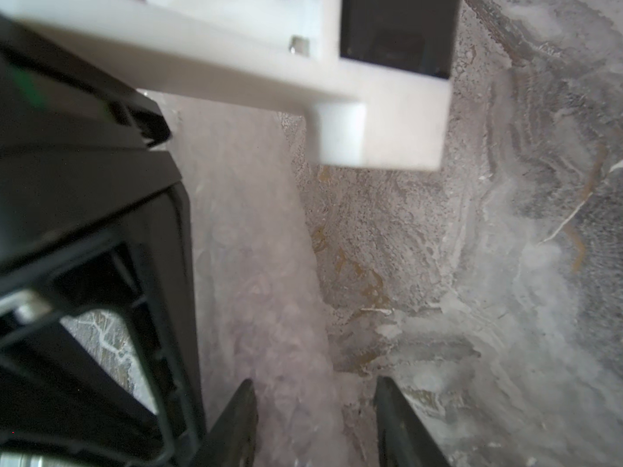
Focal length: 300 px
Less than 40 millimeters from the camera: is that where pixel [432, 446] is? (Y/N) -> N
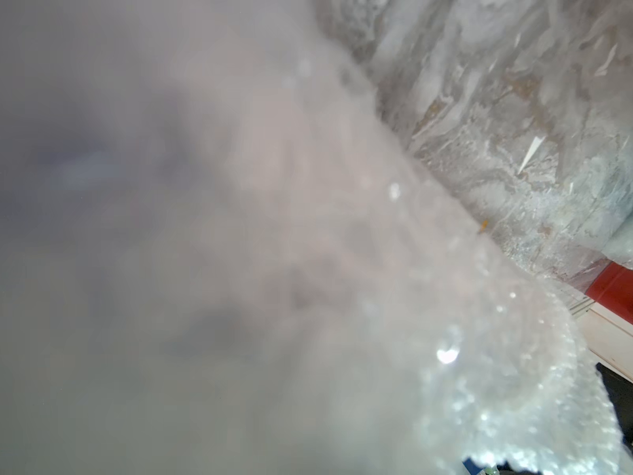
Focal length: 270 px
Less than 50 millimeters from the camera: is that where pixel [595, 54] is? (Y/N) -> N
